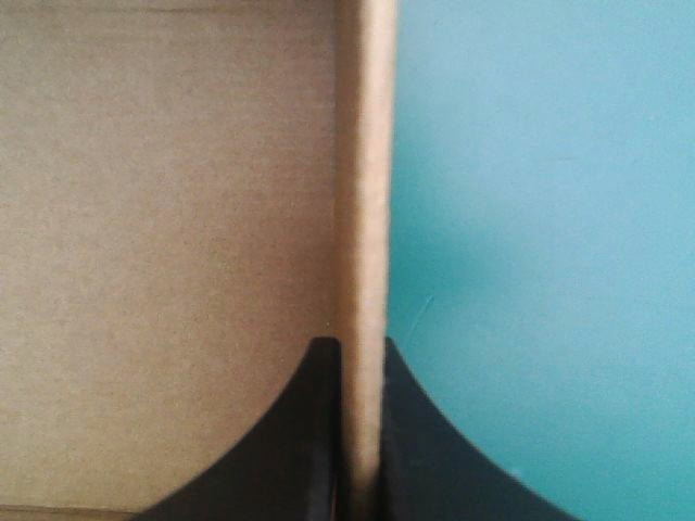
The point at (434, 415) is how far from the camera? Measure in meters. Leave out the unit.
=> 0.087
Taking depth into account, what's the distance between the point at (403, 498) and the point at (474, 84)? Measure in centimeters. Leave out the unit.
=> 13.0
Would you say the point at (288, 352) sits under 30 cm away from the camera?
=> yes
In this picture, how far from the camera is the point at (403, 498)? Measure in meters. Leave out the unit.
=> 0.063
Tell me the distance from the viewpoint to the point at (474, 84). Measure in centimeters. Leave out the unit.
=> 16.3
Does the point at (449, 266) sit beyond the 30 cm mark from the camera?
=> no
